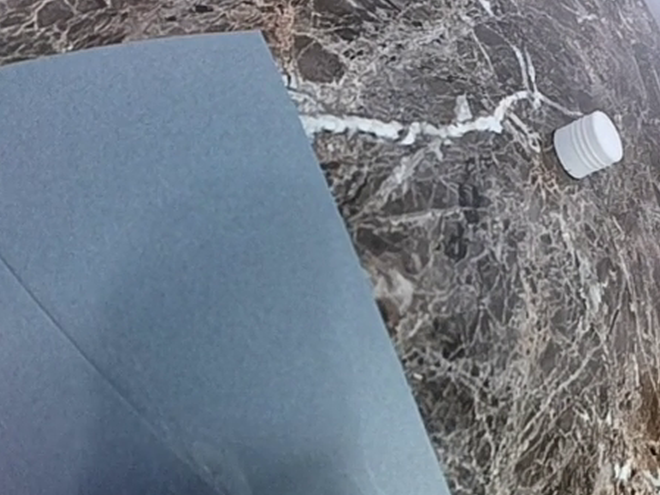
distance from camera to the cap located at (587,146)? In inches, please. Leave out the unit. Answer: 7.4
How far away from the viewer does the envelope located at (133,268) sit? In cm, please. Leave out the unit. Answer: 9.4
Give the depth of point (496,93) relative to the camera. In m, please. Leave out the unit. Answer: 0.185
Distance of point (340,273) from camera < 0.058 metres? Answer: No.
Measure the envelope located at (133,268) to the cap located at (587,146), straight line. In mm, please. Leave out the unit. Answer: 180
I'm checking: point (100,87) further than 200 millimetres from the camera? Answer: No.
